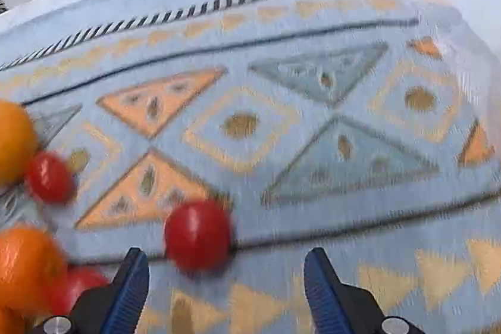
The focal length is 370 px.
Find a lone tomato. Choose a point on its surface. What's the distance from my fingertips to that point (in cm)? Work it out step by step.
Where the fingertips would meet: pixel (227, 267), depth ≈ 12.9 cm
Lone tomato: pixel (197, 235), depth ≈ 14.5 cm
Forward = object depth - fingertip depth = 14.5 - 12.9 = 1.6 cm
Right of the fingertips ≈ -1.2 cm
Down from the fingertips ≈ -0.9 cm
Total distance = √(forward² + right² + down²) = √(1.6² + (-1.2)² + (-0.9)²) = 2.2 cm
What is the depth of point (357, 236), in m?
0.149
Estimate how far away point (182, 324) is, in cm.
14.5
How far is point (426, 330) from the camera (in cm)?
11.9
